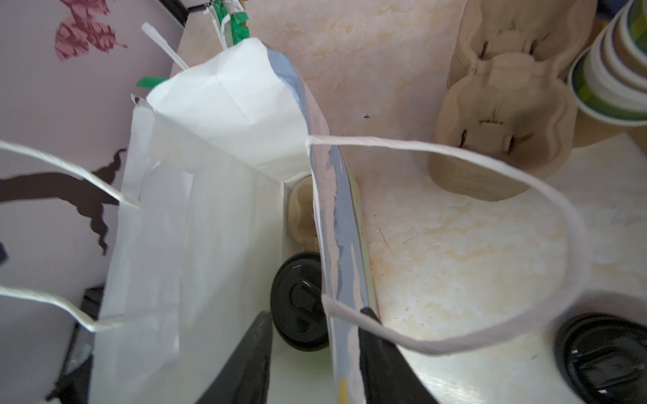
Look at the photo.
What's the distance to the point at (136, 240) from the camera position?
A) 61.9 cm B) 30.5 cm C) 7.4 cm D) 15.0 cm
D
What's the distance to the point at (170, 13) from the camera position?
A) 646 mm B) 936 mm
A
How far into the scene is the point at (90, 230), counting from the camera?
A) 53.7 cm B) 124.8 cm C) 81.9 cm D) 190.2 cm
A
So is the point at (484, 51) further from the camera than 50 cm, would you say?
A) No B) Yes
A
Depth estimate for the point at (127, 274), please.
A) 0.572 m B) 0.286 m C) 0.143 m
C
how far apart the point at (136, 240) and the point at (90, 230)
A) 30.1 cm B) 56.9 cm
B
